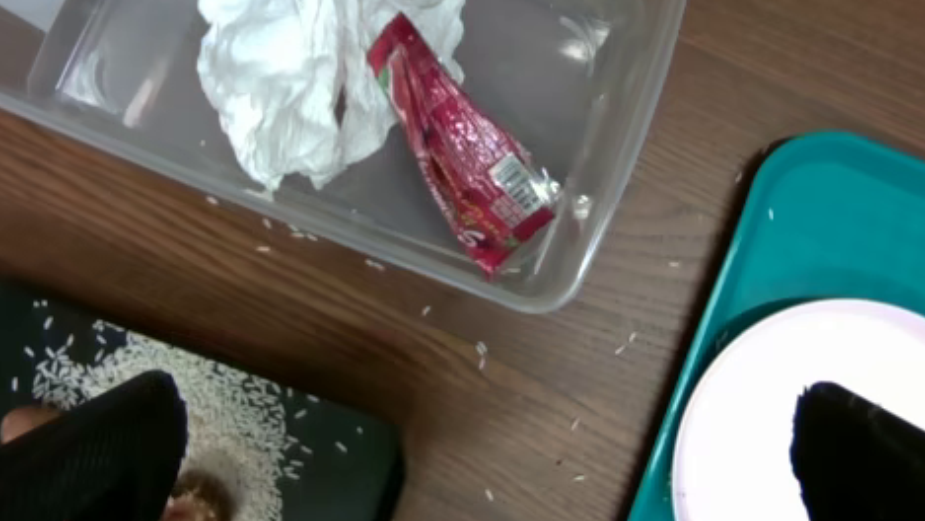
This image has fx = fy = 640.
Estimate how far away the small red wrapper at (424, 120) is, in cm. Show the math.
True span ~ 12.9 cm
Edges: (367, 56), (528, 237)
Apparent span = sqrt((528 - 367)**2 + (237 - 56)**2) = 242 px
Distance from the camera = focal length * true span / apparent span = 640 * 12.9 / 242 = 34.1 cm
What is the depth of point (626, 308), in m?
0.355
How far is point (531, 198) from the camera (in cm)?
34.7
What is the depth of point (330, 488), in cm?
33.5
